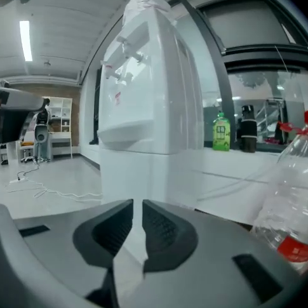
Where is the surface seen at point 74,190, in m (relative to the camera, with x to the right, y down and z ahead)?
(-0.693, 0.339, 0.645)

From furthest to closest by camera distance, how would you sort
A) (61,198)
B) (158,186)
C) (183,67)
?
(61,198) → (183,67) → (158,186)

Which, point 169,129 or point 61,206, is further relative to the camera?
point 61,206

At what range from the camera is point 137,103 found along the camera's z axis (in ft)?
0.685

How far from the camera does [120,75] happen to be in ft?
0.831

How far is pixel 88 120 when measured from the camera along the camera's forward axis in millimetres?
1956

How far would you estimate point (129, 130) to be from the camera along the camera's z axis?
0.165 meters

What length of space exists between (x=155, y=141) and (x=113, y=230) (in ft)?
0.424

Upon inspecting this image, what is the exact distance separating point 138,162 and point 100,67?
10.431 ft

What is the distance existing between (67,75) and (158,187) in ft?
13.759

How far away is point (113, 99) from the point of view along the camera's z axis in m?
0.285

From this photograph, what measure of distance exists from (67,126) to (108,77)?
3.135 meters

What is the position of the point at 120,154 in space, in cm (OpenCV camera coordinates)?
(-8.2, 0.0, 22.4)

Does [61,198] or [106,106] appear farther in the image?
[61,198]

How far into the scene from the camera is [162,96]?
0.135 metres

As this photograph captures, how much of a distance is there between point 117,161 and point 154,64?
23.4cm

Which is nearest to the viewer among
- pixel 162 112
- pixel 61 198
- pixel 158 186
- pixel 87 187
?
pixel 162 112

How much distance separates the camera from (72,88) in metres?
2.105

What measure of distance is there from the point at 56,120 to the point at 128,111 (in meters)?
3.345

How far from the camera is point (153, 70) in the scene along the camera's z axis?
14.0 centimetres

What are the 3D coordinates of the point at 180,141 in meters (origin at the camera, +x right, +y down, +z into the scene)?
(0.048, -0.022, 0.174)

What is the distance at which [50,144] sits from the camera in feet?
5.652
